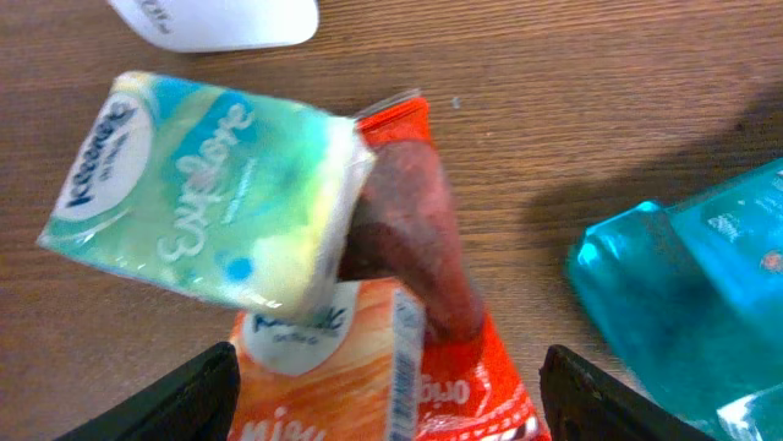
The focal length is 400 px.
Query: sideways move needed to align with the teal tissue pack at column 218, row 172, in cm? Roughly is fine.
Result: 4 cm to the left
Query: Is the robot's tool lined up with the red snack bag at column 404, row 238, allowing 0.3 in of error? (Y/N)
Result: N
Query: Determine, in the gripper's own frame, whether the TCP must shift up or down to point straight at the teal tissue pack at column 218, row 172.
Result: Up
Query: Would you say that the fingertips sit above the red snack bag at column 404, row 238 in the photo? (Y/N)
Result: N
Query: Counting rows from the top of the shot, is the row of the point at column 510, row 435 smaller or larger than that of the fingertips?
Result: Larger
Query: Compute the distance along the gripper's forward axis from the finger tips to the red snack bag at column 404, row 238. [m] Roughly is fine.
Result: About 0.03 m
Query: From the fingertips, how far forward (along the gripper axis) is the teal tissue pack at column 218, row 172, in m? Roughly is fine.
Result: About 0.02 m
